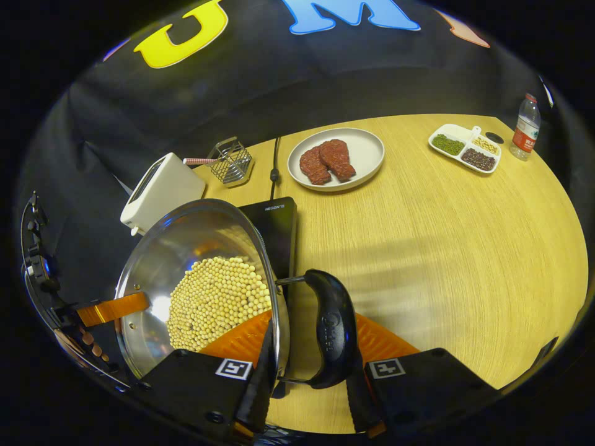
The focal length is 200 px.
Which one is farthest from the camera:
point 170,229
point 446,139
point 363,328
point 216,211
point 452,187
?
point 446,139

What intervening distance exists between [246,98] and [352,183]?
0.418 meters

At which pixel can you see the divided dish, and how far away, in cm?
(465, 148), 27.5 cm

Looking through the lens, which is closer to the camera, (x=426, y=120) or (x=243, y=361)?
(x=243, y=361)

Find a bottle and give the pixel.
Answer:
(525, 134)

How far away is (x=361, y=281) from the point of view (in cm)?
25.3

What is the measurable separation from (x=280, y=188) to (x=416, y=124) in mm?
410

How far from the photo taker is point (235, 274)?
19.7 cm

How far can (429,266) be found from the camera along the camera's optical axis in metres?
0.221

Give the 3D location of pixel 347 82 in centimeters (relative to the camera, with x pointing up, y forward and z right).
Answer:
(42.2, 38.6, 12.3)

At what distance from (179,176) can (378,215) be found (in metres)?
0.473

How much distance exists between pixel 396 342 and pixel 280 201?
0.918 feet

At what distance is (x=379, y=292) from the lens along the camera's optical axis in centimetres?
23.2

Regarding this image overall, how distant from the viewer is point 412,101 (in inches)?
15.45

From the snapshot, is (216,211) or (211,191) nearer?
(216,211)

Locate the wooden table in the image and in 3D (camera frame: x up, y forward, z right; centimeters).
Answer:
(437, 248), at (-4.0, 22.7, 19.7)

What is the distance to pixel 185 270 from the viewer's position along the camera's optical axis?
232 mm

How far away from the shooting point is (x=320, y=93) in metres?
0.425

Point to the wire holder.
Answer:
(230, 163)

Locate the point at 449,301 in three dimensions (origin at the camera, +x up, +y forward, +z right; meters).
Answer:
(-0.114, 0.180, 0.192)

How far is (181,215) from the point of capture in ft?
0.695
